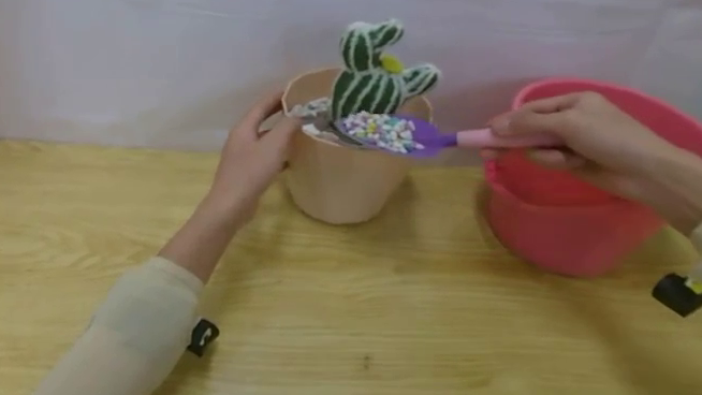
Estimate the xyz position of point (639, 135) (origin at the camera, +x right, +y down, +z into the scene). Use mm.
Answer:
(221, -55, 432)

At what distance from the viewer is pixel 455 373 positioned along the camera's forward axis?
0.55m

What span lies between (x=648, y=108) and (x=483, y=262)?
258 mm

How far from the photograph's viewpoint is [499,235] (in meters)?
0.68

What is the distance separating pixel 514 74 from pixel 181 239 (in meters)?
0.47

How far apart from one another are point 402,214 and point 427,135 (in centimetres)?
18.1

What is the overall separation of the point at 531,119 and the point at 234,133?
0.891ft

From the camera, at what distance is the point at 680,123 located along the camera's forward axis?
583 mm

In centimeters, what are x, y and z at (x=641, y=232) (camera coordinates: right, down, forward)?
(27.7, 3.4, 55.5)

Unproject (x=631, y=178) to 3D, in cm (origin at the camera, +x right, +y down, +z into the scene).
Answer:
(22.0, -1.9, 44.8)

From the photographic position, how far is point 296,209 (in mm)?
660

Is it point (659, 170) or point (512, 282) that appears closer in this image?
point (659, 170)

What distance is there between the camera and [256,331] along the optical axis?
0.54 m

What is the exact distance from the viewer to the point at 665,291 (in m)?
0.46

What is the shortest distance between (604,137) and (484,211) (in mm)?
278

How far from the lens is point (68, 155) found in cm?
65.7

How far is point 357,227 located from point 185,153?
9.98 inches

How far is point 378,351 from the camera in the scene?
55.2 cm

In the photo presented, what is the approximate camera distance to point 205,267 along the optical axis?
44.6cm
